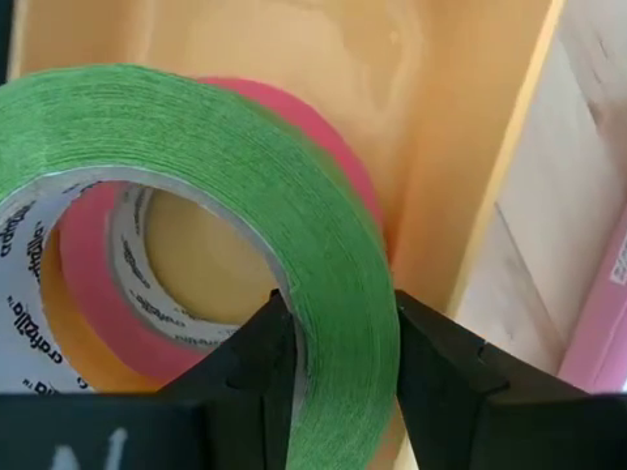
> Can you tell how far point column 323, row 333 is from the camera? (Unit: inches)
approx. 3.3 inches
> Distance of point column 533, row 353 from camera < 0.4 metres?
yes
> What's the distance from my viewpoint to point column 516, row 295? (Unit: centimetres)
approx. 17.9 centimetres
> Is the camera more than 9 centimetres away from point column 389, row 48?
yes
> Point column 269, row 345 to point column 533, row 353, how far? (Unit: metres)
approx. 0.153 metres
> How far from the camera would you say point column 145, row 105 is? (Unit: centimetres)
approx. 7.7 centimetres
